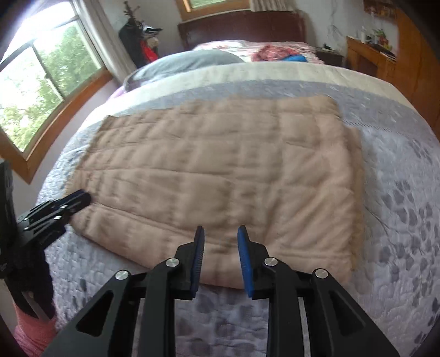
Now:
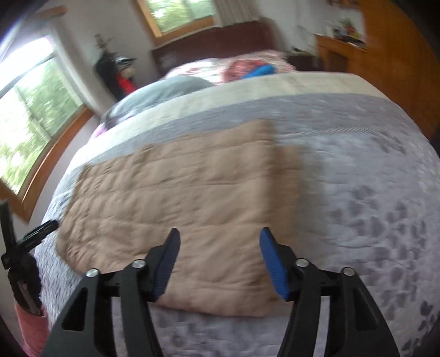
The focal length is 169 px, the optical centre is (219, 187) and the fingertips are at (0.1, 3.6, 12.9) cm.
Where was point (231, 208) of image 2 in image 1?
[317, 171]
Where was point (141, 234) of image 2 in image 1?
[194, 185]
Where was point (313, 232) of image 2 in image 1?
[371, 211]
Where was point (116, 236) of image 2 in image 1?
[153, 187]
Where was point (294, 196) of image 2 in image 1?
[360, 173]
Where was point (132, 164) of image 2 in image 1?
[177, 115]
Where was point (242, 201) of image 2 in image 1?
[327, 165]
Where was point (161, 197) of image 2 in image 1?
[226, 147]
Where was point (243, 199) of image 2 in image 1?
[328, 164]
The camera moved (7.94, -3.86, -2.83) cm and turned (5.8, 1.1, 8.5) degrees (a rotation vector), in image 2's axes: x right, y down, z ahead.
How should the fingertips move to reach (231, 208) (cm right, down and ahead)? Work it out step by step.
Same point in image 1: (317, 171)
Lens distortion: too large to triangulate
Depth: about 20.7 cm
Right of the camera = (x - centre x) * depth / focal length = (231 - 219) * 20.7 / 169 = 1.5 cm
Down from the camera = (y - centre y) * depth / focal length = (208 - 187) * 20.7 / 169 = 2.6 cm
From the fingertips = (right, down, depth) - fingertips = (1.5, 2.6, 20.7) - (0.1, 3.6, 12.9) = (1.4, -1.0, 7.8) cm
Between the fingers? no
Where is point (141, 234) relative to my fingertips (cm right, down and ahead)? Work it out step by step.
Same point in image 1: (194, 185)
Lens distortion: too large to triangulate
Depth: about 22.8 cm
Right of the camera: about -11.8 cm
Down from the camera: about 7.1 cm
From the fingertips = (right, down, depth) - fingertips = (-11.8, 7.1, 22.8) - (0.1, 3.6, 12.9) = (-11.9, 3.5, 9.9) cm
Between the fingers? no
